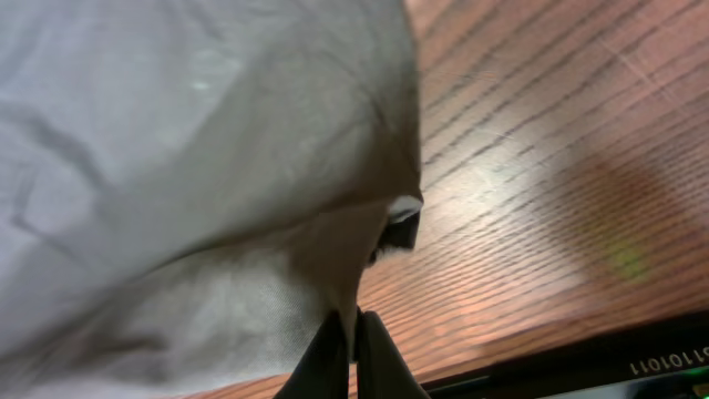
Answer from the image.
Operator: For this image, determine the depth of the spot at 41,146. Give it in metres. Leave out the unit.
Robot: 0.198
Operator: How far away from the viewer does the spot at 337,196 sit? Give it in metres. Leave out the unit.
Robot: 0.176
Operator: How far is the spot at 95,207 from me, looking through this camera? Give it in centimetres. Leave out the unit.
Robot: 21.6
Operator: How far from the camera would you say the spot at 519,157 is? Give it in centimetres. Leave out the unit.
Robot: 14.7
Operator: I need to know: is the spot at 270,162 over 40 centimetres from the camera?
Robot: no
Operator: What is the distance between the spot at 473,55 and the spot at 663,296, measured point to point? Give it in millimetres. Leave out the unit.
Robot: 149
